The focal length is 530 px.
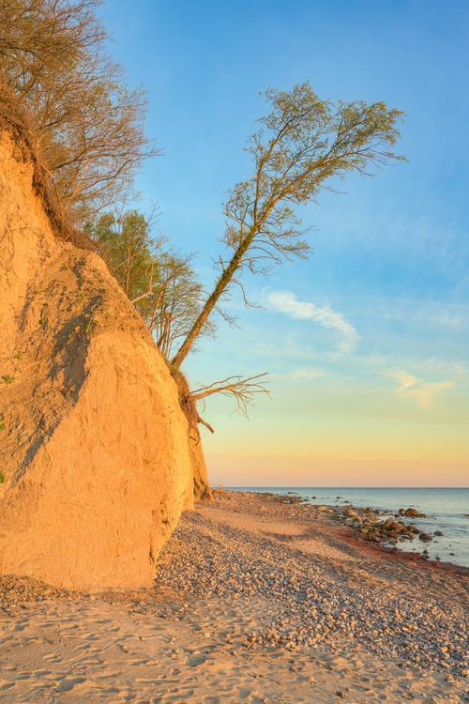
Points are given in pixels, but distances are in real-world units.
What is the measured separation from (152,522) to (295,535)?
12.0 metres

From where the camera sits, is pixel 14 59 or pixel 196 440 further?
pixel 196 440

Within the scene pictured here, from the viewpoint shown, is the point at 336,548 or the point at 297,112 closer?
the point at 336,548

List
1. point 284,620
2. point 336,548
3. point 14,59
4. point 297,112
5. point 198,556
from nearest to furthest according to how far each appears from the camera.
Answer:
point 284,620
point 198,556
point 14,59
point 336,548
point 297,112

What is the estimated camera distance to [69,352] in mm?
9547

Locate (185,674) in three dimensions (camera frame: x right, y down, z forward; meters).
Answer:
(-0.55, 3.59, 5.89)

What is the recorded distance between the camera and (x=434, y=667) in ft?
25.6

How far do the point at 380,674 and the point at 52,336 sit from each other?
7.62 m

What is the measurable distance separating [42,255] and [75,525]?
5354 millimetres

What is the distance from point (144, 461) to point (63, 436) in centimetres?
170

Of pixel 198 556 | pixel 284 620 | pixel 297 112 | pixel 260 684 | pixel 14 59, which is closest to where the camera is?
pixel 260 684

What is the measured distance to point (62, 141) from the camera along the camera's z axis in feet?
60.1

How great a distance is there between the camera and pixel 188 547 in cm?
1337

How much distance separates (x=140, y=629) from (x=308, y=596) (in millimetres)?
4279

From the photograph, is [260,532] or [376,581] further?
[260,532]

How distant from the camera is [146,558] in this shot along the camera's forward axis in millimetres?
9562

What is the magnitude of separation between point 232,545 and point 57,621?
794 centimetres

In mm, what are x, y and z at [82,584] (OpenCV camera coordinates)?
(-2464, 3753, 8555)

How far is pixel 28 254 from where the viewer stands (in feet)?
34.4

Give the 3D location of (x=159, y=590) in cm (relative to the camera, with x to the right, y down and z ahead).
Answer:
(-135, 433, 960)

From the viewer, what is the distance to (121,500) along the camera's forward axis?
9.20 meters

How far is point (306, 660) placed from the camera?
23.8 feet

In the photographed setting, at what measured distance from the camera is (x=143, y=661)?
6.08 meters
